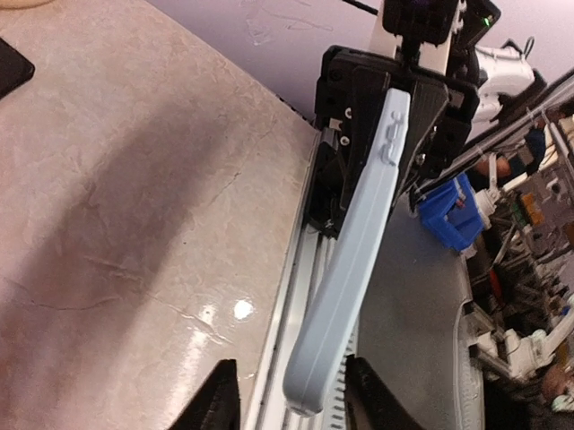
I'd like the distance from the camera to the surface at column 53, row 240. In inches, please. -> 8.1 inches
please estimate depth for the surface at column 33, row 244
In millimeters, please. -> 193 millimeters
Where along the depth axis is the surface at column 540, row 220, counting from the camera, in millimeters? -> 2885 millimeters
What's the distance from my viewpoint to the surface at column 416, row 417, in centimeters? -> 37.3 centimeters
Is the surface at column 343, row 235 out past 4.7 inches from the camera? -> no
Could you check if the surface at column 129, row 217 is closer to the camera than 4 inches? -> no
